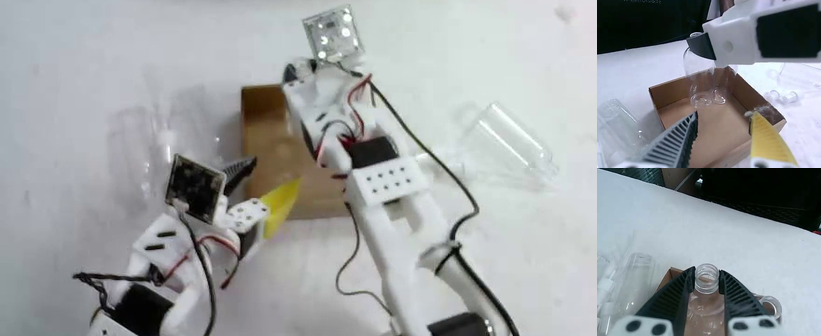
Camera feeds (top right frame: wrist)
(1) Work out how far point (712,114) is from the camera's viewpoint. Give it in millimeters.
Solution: It's about 293 mm away.
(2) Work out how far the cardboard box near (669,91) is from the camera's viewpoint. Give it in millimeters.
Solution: It's about 286 mm away.
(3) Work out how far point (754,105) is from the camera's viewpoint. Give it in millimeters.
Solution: It's about 285 mm away.
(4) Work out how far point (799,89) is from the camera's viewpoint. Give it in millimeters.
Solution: It's about 363 mm away.
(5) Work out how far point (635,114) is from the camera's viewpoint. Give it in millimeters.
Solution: It's about 283 mm away.
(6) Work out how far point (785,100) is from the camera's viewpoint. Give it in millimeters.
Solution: It's about 323 mm away.
